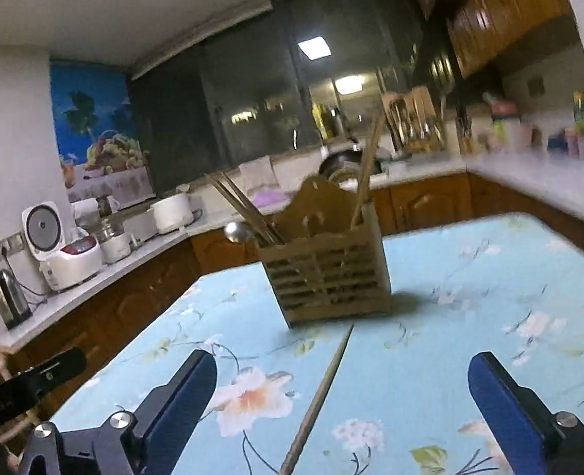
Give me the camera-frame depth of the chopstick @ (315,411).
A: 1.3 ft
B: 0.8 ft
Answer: B
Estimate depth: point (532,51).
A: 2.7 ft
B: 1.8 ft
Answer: A
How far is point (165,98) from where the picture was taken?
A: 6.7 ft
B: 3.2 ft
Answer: A
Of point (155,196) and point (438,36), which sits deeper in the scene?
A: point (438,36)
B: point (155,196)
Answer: B
